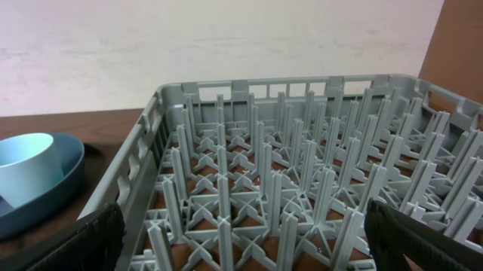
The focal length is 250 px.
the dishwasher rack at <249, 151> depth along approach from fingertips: 28.0 cm
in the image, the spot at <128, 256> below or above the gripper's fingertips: below
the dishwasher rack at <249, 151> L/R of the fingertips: right
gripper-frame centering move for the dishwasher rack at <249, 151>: 1.4 cm right, then 12.0 cm down
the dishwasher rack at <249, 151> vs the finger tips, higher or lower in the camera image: higher
